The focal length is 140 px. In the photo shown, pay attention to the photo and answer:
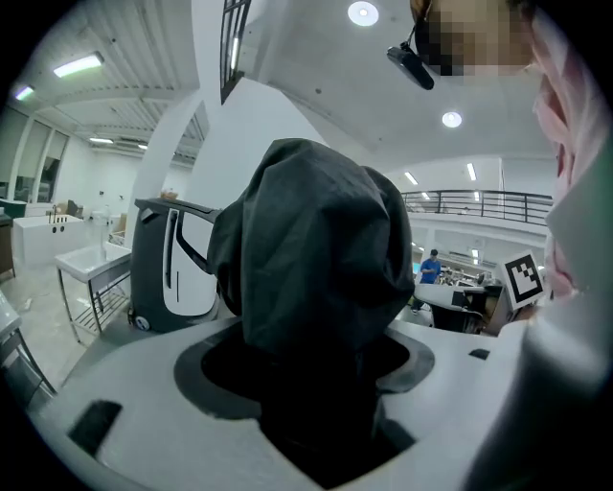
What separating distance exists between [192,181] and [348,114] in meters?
5.923

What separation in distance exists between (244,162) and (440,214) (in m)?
5.483

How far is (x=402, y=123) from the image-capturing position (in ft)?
12.191

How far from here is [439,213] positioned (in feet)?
12.285

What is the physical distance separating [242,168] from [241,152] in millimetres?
270

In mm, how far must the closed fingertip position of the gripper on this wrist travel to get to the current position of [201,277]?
1163

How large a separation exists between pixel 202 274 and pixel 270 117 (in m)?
2.781

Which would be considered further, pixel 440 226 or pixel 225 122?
pixel 440 226

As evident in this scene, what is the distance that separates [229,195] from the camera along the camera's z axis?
208.2 centimetres

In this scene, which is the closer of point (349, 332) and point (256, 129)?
point (349, 332)

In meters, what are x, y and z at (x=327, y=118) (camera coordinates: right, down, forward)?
(0.846, -5.346, 4.941)

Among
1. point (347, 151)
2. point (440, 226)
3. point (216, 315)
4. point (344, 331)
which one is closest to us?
point (344, 331)

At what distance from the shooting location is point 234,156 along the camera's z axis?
1.992 metres

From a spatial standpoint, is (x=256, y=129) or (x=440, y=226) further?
(x=440, y=226)

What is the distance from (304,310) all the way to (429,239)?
5584mm

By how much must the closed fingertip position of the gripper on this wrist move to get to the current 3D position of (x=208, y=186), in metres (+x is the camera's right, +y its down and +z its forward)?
(-1.550, -0.969, 1.812)

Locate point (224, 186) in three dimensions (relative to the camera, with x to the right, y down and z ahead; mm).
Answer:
(-1304, -928, 2026)

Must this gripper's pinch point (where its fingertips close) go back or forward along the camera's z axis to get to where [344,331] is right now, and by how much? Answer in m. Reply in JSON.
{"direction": "back", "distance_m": 0.046}

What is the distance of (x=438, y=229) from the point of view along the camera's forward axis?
368.4 cm

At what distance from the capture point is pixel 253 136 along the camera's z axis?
6.711 ft

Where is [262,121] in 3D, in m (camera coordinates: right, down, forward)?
(-0.779, -2.190, 2.045)

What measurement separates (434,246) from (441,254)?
0.961 m

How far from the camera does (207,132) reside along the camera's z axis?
5.902ft

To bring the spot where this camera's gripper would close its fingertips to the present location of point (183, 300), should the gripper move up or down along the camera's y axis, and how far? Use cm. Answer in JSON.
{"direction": "down", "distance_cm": 36.1}

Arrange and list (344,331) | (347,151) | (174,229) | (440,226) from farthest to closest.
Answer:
(347,151), (440,226), (174,229), (344,331)

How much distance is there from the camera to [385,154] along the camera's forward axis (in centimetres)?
575.7

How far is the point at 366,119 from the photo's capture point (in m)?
4.315
